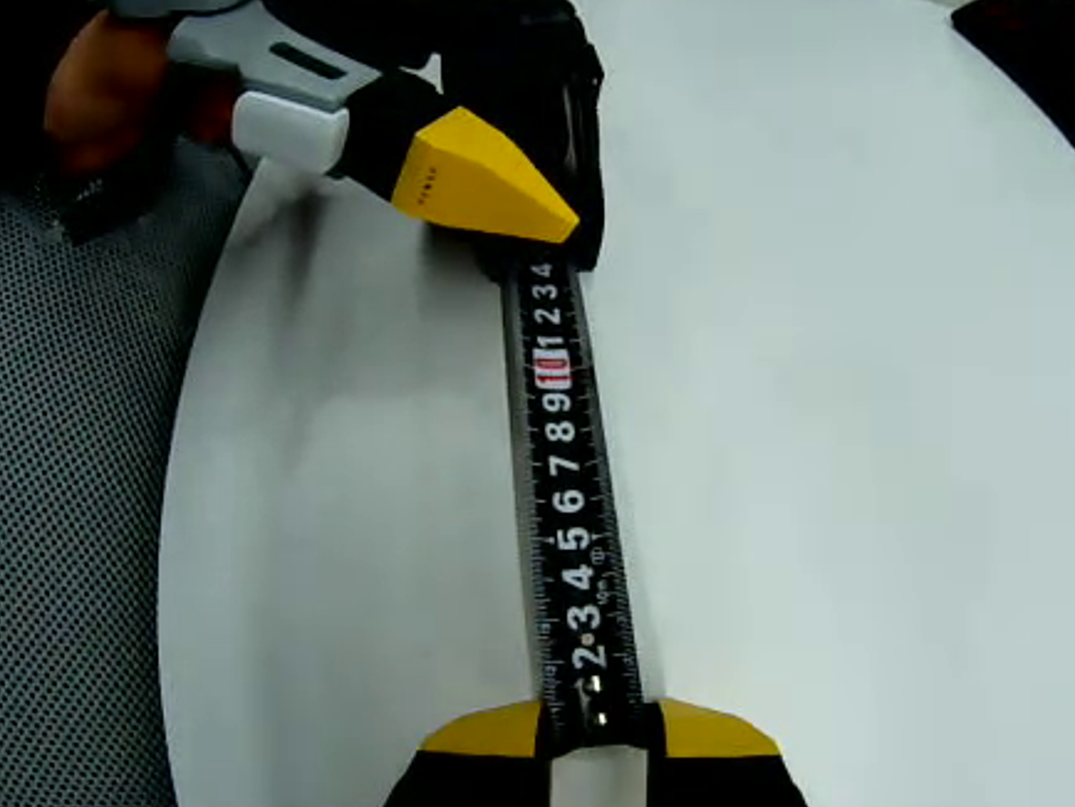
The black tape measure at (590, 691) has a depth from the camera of 106mm.
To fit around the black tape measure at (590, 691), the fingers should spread 22mm.
